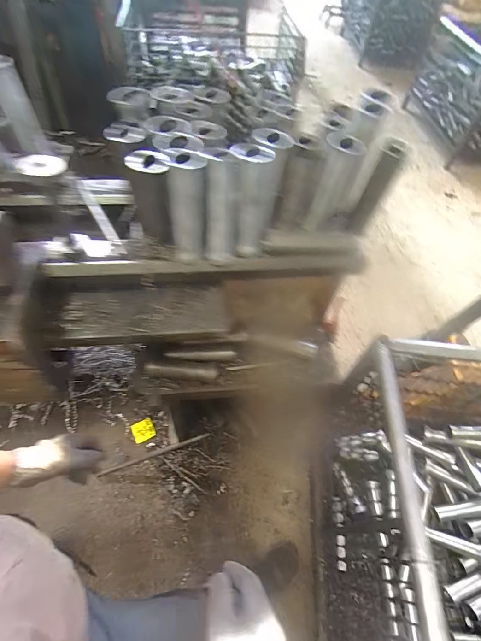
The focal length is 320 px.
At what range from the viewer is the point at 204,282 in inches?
26.41

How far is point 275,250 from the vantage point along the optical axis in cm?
64.7

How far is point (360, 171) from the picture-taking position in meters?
0.626

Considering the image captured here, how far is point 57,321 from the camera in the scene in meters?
0.603

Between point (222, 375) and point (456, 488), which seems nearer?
point (222, 375)

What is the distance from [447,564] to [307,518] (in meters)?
0.412

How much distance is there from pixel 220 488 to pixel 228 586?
32.83 inches

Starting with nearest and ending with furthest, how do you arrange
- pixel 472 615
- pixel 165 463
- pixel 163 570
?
1. pixel 472 615
2. pixel 163 570
3. pixel 165 463

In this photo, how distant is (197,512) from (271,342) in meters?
0.710

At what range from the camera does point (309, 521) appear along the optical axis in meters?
1.110

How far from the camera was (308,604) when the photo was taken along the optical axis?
99.1 cm

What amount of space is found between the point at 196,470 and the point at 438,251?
74.20 inches

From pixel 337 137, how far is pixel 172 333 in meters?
0.461

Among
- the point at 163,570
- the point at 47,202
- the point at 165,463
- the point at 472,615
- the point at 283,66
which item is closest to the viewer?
the point at 47,202

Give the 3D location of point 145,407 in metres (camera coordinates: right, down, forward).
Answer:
(-0.390, 0.357, 1.291)

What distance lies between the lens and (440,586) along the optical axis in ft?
2.987

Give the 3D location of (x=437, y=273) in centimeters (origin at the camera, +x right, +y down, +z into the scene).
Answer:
(113.7, -27.1, 190.9)

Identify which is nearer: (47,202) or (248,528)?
(47,202)

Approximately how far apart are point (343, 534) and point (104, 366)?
1003 millimetres

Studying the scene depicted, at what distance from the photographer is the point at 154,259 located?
606 millimetres

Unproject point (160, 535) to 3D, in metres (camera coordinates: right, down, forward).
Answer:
(-0.274, 0.737, 1.059)

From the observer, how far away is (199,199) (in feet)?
1.688
